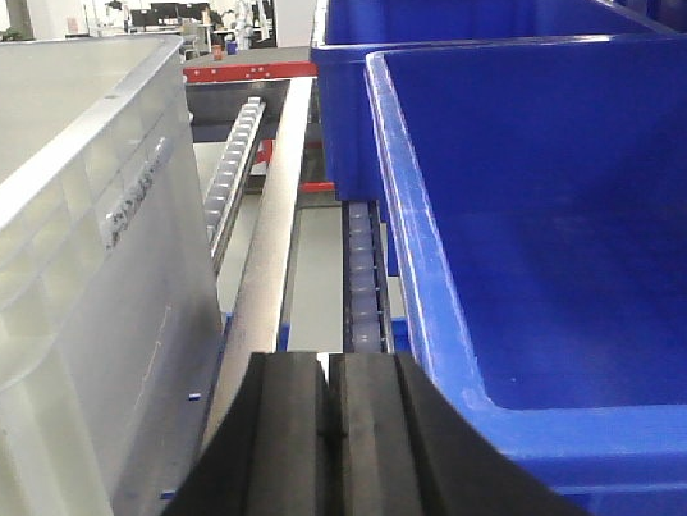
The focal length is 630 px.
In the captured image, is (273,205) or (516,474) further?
(273,205)

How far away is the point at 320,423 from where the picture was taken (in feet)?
0.315

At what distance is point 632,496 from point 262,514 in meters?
0.137

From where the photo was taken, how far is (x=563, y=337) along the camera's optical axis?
0.476 m

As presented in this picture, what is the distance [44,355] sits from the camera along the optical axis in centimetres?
21.2

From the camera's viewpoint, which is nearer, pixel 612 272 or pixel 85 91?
pixel 85 91

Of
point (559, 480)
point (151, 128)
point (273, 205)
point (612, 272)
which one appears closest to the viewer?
point (559, 480)

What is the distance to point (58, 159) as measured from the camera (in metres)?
0.221

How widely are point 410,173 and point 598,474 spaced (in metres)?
0.206

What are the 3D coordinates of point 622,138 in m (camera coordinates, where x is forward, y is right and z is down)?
(0.611, 0.265, -0.114)

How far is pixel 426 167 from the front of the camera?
2.086 ft

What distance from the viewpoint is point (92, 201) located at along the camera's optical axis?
0.803 ft

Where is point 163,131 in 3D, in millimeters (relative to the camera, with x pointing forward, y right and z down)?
(342, -98, -69)

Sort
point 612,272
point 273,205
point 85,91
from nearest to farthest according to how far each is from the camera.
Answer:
1. point 85,91
2. point 612,272
3. point 273,205

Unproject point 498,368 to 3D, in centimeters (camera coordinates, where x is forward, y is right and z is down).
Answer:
(45.3, 10.8, 7.7)

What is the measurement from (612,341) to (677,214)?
0.726 ft

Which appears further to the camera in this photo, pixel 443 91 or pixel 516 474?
pixel 443 91

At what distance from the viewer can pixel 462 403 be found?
0.613 ft

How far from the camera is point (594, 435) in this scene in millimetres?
176

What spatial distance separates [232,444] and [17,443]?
6.27 inches

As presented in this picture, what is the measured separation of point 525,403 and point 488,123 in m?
0.297

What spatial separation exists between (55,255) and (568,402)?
1.065 ft

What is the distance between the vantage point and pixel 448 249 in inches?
23.59
